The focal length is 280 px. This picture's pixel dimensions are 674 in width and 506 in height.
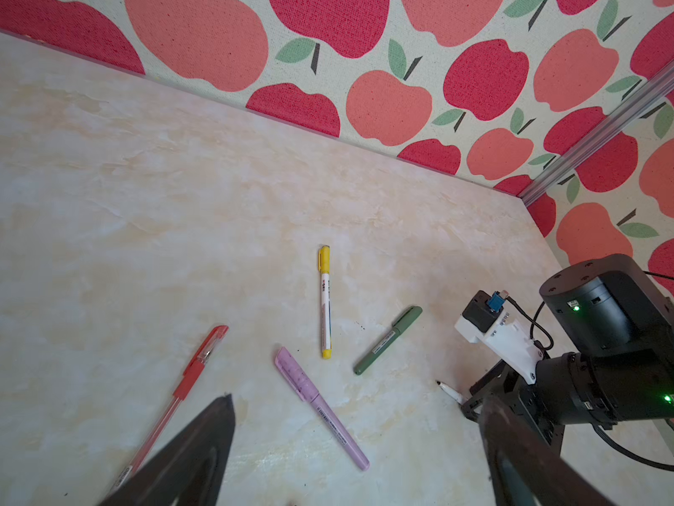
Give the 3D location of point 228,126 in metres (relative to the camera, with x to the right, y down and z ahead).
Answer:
(-0.169, -0.187, 0.458)

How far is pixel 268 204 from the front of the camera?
0.41 m

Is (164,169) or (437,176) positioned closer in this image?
(164,169)

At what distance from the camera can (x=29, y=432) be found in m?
0.22

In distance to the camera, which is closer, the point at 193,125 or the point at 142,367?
the point at 142,367

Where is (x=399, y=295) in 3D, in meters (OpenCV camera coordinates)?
(0.094, 0.059, 0.415)

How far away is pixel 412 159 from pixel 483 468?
0.57 m

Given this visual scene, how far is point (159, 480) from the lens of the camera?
66 millimetres

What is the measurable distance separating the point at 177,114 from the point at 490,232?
2.059 feet

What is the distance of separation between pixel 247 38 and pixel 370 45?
20.0cm

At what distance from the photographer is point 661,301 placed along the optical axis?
20.1 cm

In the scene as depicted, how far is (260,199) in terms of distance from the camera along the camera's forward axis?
1.336ft

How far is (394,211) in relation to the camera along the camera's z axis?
51.4cm

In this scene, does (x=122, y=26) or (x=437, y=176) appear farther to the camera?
(x=437, y=176)

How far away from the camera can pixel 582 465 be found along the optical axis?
0.39 meters

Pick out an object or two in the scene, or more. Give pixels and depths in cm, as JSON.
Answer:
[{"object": "capped lilac pen", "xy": [321, 407], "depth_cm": 28.7}]

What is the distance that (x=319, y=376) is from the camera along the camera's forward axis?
0.31 metres

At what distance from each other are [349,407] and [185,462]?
26.2 cm
